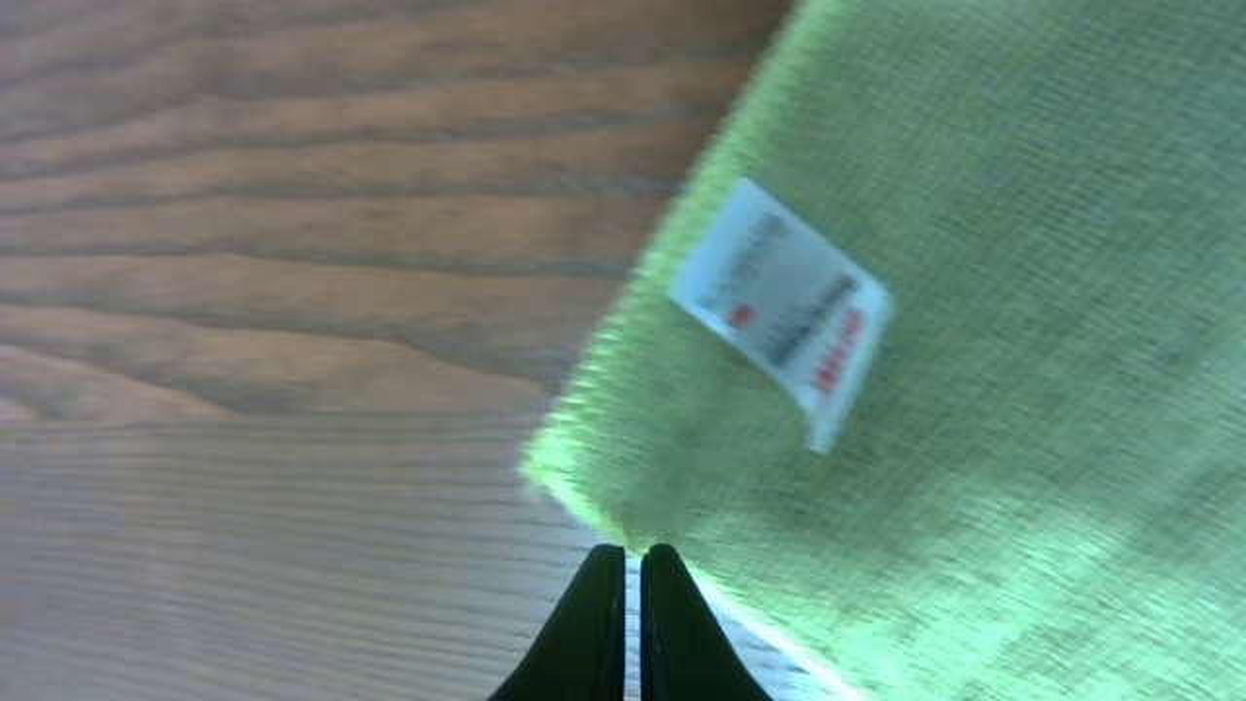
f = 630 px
In the photo, is the white tag right or left of the cloth at (993,555)?
Left.
On screen, must the white tag move down or up to reach the cloth at (993,555)?
Down.
Does the white tag span more than 9 millimetres in width? Reply YES or NO.
YES.
